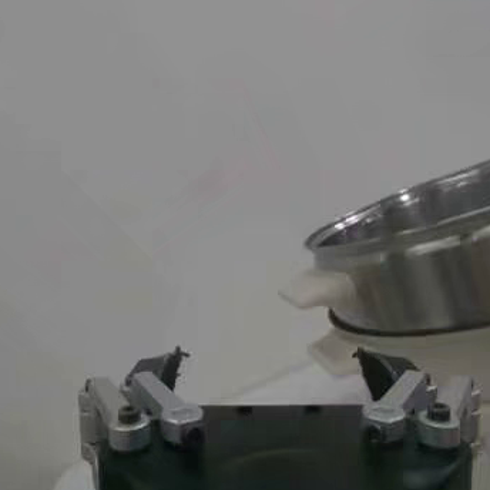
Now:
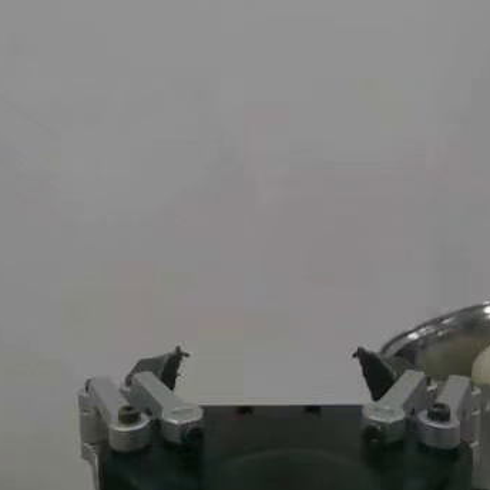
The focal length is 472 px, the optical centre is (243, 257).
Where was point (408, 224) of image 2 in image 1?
[329, 133]
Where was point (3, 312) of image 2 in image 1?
out of view
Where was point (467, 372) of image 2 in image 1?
[389, 255]
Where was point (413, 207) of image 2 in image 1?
[333, 116]
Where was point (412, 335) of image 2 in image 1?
[338, 225]
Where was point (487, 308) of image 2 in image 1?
[404, 196]
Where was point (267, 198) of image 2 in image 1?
[191, 118]
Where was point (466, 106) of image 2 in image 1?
[376, 11]
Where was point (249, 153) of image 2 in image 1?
[168, 72]
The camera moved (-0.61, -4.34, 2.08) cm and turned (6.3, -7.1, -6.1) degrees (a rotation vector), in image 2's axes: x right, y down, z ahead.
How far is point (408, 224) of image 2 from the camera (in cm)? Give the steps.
Match in image 1: (329, 133)
Lens distortion: small
With the camera's turn undone = (329, 133) rotated by (-6.3, 7.1, 6.1) degrees = (399, 197)
Shift in y = 197 - 224 = -27 px
Pixels from centre = 197 - 257 = -60 px
Depth = (focal length * move down - pixels from centre * move ahead) / shift = (472 * (-4.34) - (-60) * 2.08) / (-27) = (-2048.48 - (-124.8)) / (-27) = -1923.68 / (-27) = 71.2 cm
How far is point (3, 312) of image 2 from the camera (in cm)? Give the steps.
Match in image 1: out of view, so can't triangulate
Estimated depth ~ 68.9 cm
